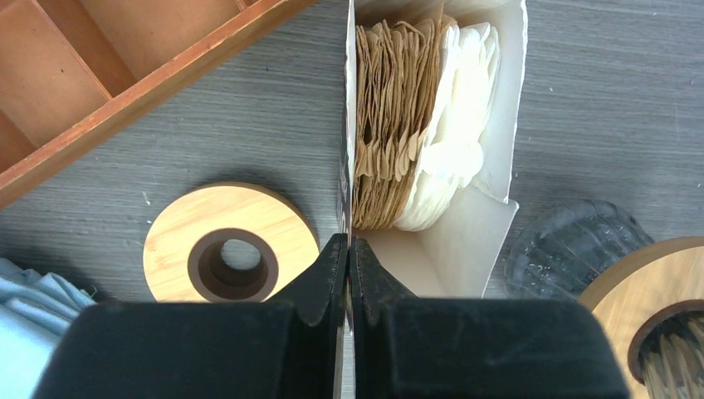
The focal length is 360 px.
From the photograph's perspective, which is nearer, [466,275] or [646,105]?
[466,275]

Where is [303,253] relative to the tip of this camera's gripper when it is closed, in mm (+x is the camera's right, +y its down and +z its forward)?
(-31, 18, 97)

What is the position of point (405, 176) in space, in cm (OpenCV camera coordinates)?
(2.3, -1.1, 15.5)

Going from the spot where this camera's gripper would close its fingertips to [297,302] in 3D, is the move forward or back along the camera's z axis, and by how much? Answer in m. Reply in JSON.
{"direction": "back", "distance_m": 0.070}

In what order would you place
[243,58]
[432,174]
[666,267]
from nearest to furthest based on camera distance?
[432,174] → [666,267] → [243,58]

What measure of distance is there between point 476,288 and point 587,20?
8.06 inches

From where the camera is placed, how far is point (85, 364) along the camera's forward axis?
3.1 centimetres

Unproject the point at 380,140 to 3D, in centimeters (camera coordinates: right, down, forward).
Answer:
(1.2, -2.4, 14.3)

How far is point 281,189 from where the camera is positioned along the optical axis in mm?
257

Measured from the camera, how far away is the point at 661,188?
0.279m

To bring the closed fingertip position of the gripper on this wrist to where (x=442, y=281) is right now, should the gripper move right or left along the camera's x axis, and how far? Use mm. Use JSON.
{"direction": "right", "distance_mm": 47}

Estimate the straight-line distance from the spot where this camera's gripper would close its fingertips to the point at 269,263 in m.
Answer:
0.114

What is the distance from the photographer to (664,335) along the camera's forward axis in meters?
0.180

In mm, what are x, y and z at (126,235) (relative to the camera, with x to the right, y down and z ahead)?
(-164, 25, 259)

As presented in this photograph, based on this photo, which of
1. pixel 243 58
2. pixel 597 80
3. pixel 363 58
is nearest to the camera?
pixel 363 58

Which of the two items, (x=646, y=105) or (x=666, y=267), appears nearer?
(x=666, y=267)

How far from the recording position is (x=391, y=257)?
0.182m

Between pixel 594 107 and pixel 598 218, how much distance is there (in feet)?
0.262

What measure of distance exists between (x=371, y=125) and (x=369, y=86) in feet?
0.048

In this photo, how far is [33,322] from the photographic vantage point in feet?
0.732

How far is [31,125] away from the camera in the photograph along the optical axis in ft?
0.748

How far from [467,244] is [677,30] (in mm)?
233

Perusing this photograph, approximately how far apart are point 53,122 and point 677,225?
0.469 m

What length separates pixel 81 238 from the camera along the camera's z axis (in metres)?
0.258

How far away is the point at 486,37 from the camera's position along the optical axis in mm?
135

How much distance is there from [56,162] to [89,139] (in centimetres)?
2.7

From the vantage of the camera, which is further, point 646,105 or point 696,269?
point 646,105
